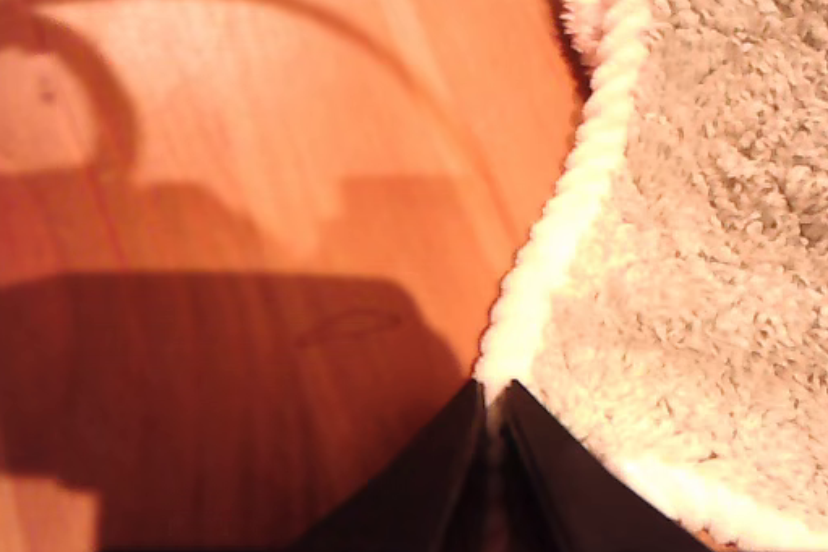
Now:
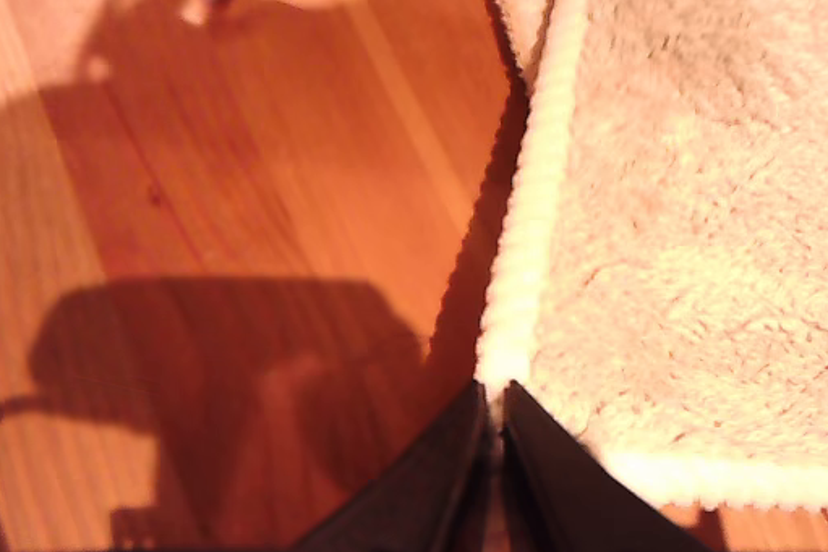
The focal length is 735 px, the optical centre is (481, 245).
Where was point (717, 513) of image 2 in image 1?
out of view
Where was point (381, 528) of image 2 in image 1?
on the gripper
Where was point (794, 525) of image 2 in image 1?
out of view
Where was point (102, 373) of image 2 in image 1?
out of view
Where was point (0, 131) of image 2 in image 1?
out of view
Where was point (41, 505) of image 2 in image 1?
out of view
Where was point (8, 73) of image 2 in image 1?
out of view
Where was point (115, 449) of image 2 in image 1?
out of view
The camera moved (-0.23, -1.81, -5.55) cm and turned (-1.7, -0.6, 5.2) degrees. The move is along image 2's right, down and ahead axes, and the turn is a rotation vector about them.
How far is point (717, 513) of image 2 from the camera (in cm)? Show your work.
Match in image 1: out of view, so can't triangulate
Estimated depth ≈ 18.9 cm
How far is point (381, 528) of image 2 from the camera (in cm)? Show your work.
Match in image 1: it moves with the camera, so can't triangulate
Estimated depth ≈ 8.3 cm
